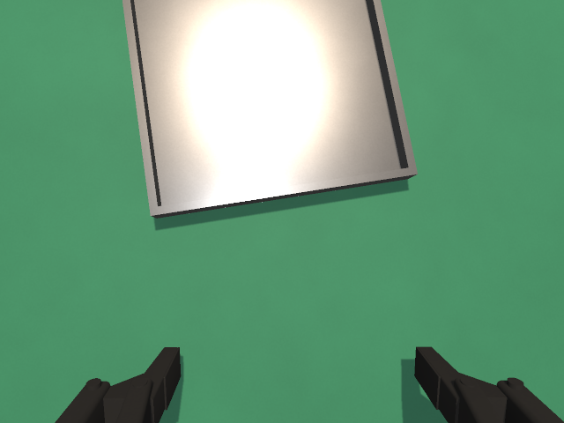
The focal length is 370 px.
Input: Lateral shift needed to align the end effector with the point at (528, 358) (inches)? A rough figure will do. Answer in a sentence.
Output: I need to move sideways to line up with the point at (528, 358), and the move is 4 in to the right.
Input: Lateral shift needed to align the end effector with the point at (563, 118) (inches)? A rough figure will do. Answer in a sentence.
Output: I need to move sideways to line up with the point at (563, 118), and the move is 5 in to the right.
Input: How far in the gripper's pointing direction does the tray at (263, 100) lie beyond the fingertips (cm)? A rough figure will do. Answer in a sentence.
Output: Moving straight along its axis, the tool tip reaches the level of the tray at (263, 100) after 4 cm.
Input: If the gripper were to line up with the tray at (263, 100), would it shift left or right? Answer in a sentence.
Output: From the hand's current position, the tray at (263, 100) is to the left.
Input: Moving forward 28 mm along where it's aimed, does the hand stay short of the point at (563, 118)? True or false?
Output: True
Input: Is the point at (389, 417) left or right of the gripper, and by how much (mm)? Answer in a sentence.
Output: The arm's lateral step to align the jaws with the point at (389, 417) is 41 mm to the right.
